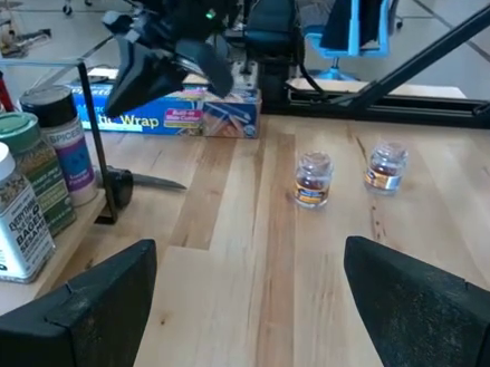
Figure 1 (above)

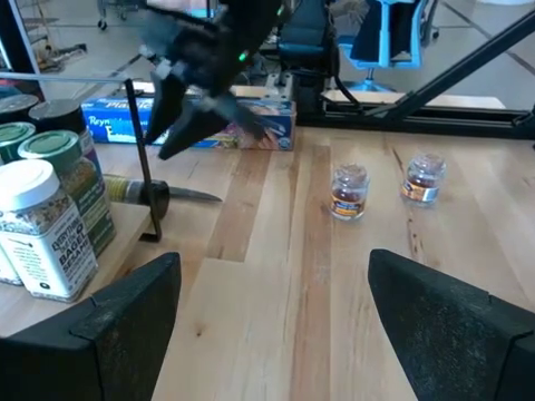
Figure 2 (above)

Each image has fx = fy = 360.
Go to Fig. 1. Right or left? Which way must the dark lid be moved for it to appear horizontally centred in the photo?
right
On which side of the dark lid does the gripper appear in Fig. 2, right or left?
right
